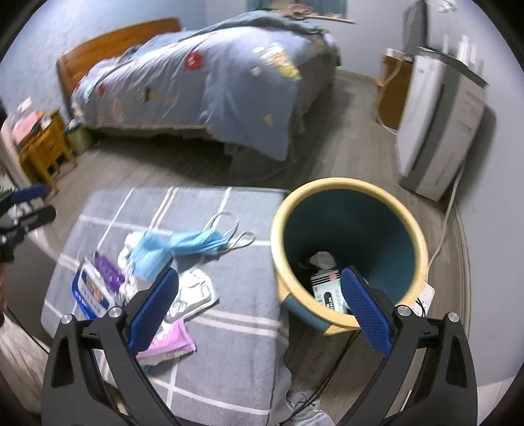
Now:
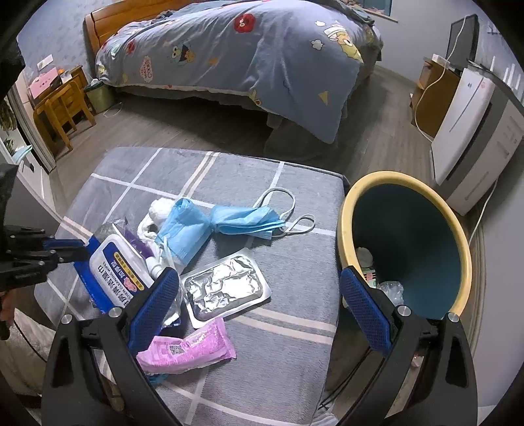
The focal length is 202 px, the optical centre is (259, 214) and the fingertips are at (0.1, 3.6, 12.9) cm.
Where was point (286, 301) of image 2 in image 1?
[232, 302]
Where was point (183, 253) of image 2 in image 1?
[148, 272]
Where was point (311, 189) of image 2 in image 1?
[252, 208]
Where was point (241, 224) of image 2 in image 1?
[190, 246]
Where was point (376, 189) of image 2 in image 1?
[312, 197]
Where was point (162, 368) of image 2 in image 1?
[140, 359]
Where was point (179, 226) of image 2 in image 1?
[144, 252]
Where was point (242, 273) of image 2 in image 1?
[195, 283]
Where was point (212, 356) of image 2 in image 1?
[178, 350]
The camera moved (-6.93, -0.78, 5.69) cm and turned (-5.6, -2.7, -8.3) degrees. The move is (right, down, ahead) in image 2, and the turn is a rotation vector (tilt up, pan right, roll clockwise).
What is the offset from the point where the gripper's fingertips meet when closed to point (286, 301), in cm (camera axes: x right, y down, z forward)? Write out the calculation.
Match in image 1: (232, 302)
Lens distortion: too large to triangulate
Depth by eye ≈ 20.8 cm
Right of the camera ≈ 3.0 cm
Down from the camera ≈ 9.6 cm
Offset = (right, down, depth) − fingertips = (3.0, 9.6, 20.8) − (0.1, 3.6, 12.9) = (2.9, 6.0, 7.9) cm
Between the fingers? no
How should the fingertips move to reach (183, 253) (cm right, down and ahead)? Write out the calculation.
Match in image 1: (148, 272)
Lens distortion: too large to triangulate
Depth by eye ≈ 21.5 cm
Right of the camera ≈ -8.6 cm
Down from the camera ≈ 4.5 cm
Offset = (right, down, depth) − fingertips = (-8.6, 4.5, 21.5) − (0.1, 3.6, 12.9) = (-8.7, 0.9, 8.6) cm
Between the fingers? no
